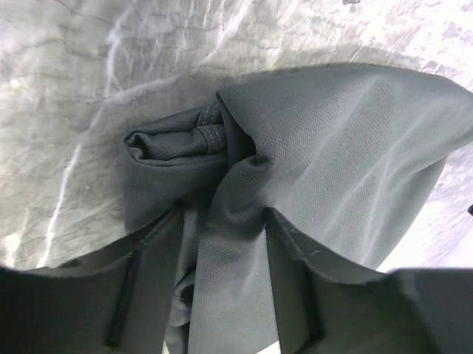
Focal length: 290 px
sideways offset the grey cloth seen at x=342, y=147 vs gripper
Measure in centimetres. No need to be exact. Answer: 6 to the right
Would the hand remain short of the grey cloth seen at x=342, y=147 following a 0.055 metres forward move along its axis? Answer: nope
